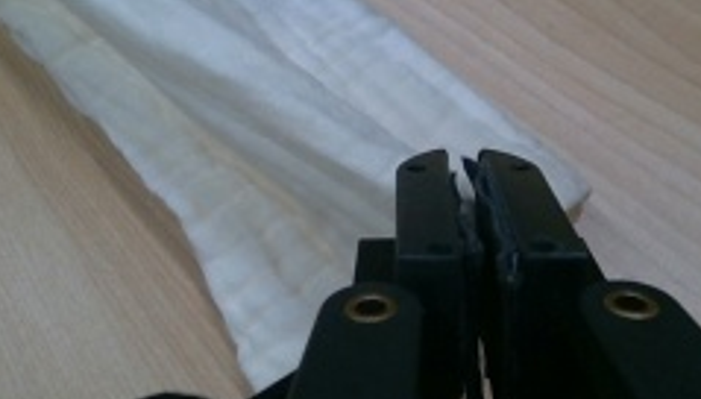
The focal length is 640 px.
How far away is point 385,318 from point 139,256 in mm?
108

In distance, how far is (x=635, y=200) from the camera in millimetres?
152

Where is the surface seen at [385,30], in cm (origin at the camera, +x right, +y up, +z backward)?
(1.0, 4.8, -18.0)

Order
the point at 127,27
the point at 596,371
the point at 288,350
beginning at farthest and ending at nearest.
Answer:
the point at 127,27 → the point at 288,350 → the point at 596,371

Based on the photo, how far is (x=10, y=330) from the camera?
0.514ft

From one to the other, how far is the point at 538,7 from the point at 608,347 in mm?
147

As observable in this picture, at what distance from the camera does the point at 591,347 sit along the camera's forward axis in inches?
2.51

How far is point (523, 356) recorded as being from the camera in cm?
7.5

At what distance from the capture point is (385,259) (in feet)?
0.28

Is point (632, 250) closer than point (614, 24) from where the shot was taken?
Yes

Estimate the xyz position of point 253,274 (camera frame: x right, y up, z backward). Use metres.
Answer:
(-0.022, -0.017, -0.152)

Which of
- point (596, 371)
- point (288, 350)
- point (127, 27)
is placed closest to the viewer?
point (596, 371)

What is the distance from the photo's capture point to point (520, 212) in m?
0.08

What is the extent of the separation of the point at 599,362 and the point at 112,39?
17.2cm

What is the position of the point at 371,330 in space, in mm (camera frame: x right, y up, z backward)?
(2, -13, -67)

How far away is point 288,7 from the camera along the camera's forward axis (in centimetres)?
19.1

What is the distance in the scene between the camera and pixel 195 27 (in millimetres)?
181

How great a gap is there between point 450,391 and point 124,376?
0.311ft

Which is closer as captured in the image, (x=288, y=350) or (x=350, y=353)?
(x=350, y=353)

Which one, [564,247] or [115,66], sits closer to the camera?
[564,247]

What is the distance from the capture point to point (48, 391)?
0.486 feet

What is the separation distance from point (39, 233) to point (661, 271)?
5.98 inches

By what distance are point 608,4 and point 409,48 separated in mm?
63
